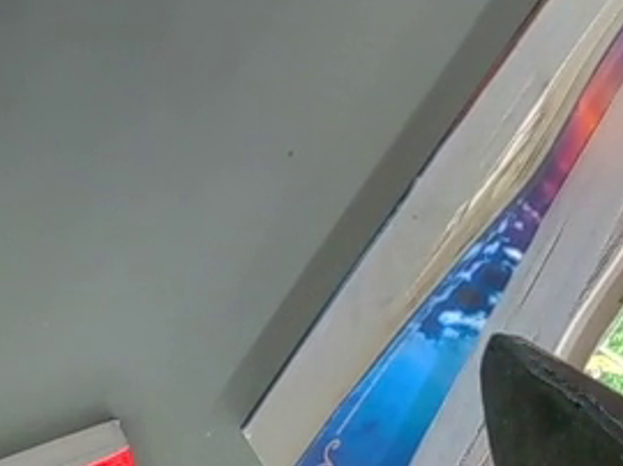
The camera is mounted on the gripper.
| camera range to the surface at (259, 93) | 10.2 in. |
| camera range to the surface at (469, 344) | 11.8 in. |
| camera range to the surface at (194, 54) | 9.7 in. |
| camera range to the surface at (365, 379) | 10.9 in. |
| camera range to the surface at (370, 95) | 10.9 in. |
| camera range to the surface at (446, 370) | 11.7 in. |
